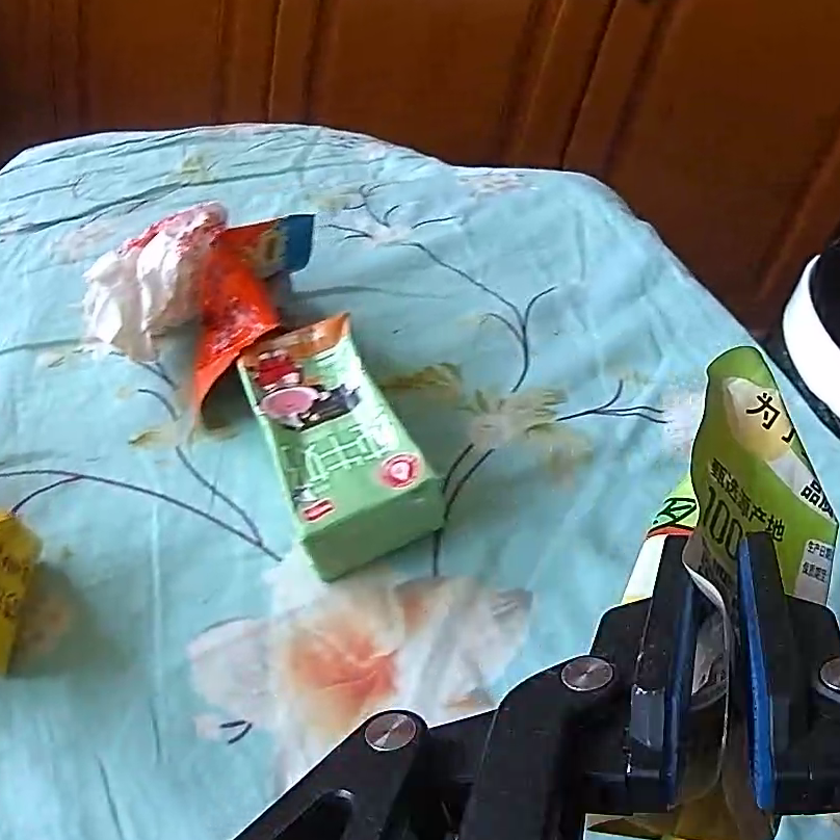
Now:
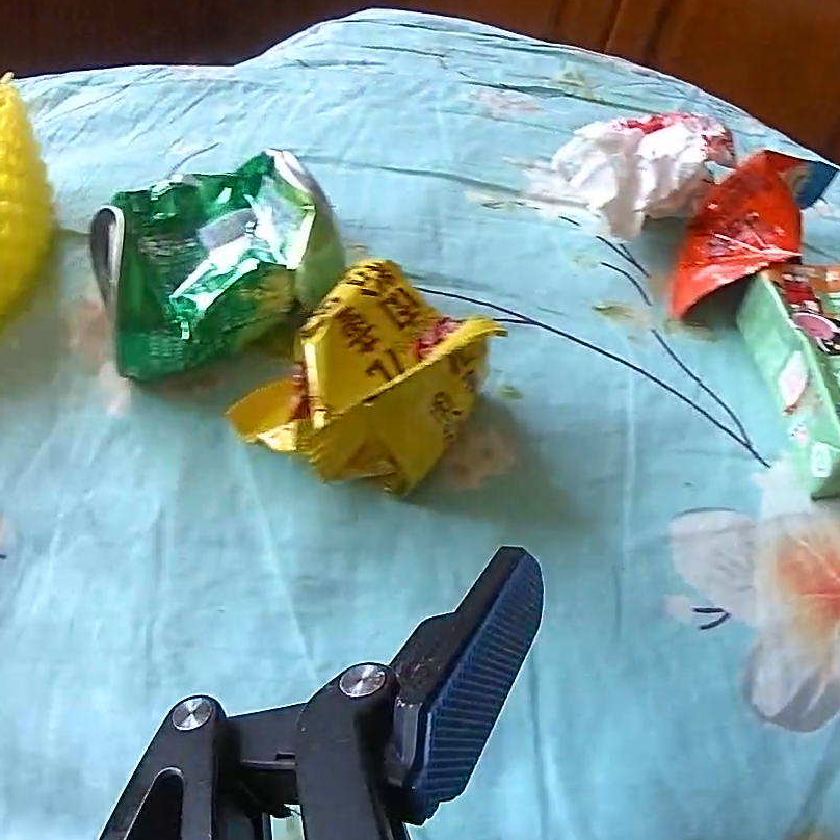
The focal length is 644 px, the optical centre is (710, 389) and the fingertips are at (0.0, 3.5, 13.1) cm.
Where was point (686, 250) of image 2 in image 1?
[202, 350]
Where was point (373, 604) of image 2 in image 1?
[11, 766]
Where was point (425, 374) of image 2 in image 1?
out of view
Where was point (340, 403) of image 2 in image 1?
out of view
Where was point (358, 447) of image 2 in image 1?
out of view
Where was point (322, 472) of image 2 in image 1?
out of view
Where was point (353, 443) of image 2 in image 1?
out of view
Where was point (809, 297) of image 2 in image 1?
[288, 370]
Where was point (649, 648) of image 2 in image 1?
[187, 768]
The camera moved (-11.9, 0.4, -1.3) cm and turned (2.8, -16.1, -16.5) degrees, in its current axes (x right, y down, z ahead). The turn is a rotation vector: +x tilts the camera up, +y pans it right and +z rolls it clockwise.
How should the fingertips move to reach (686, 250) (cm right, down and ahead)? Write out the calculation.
Same point in image 1: (202, 350)
Lens distortion: too large to triangulate
Depth ≈ 25.7 cm
Right of the camera = (x - centre x) * depth / focal length = (686 - 710) * 25.7 / 644 = -1.0 cm
Down from the camera = (y - centre y) * depth / focal length = (250 - 389) * 25.7 / 644 = -5.5 cm
Offset = (right, down, depth) - fingertips = (-1.0, -5.5, 25.7) - (0.0, 3.5, 13.1) = (-1.0, -9.0, 12.6) cm
Between the fingers? no
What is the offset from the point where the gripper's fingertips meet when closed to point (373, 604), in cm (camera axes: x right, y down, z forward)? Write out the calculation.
Same point in image 1: (11, 766)
Lens distortion: too large to triangulate
Depth ≈ 13.6 cm
Right of the camera ≈ -8.3 cm
Down from the camera ≈ 5.3 cm
Offset = (right, down, depth) - fingertips = (-8.3, 5.3, 13.6) - (0.0, 3.5, 13.1) = (-8.3, 1.8, 0.5) cm
Between the fingers? no
